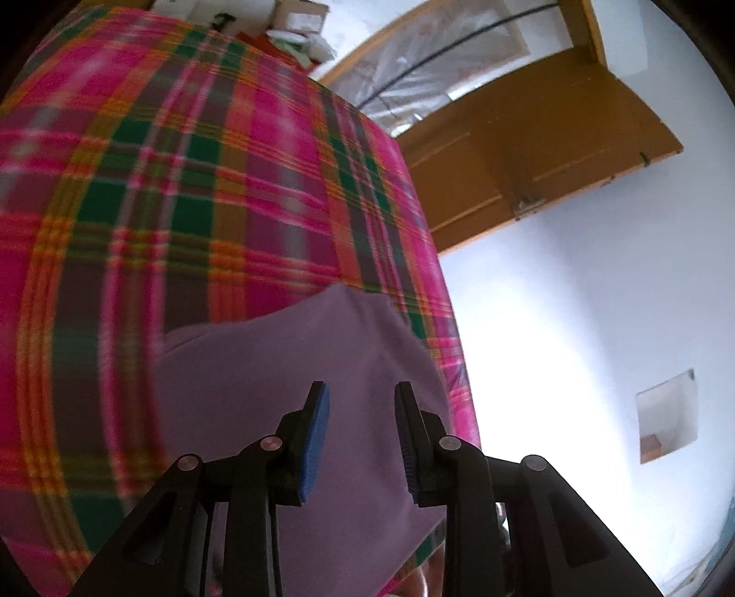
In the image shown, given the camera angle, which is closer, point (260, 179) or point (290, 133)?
point (260, 179)

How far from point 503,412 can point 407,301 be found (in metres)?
1.45

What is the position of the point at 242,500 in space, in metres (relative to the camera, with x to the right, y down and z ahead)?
(-0.031, 0.047, 0.056)

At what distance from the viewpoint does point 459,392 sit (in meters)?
0.41

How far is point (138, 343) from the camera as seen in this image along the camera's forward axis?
13.0 centimetres

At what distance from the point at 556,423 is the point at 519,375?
374mm

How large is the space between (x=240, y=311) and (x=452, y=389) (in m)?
0.32

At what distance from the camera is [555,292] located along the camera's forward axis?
1281 mm

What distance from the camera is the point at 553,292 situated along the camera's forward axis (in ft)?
4.22

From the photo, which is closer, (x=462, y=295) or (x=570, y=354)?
(x=570, y=354)

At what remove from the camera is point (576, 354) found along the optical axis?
3.945ft

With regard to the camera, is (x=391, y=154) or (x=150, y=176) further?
(x=391, y=154)

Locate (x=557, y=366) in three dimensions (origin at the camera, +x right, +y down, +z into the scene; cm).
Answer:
(104.8, 27.8, 127.0)

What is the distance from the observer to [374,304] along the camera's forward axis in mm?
267

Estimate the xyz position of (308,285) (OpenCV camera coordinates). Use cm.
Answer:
(-5.2, -2.7, 25.0)

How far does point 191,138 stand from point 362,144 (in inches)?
12.84

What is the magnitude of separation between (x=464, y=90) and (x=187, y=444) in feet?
7.42

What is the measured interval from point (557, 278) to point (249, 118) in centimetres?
155.2

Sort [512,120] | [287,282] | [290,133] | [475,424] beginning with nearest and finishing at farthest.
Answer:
[287,282], [290,133], [475,424], [512,120]

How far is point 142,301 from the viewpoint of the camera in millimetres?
138

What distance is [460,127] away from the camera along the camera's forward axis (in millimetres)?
1442

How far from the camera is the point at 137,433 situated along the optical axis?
112mm

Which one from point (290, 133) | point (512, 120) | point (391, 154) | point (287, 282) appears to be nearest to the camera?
point (287, 282)
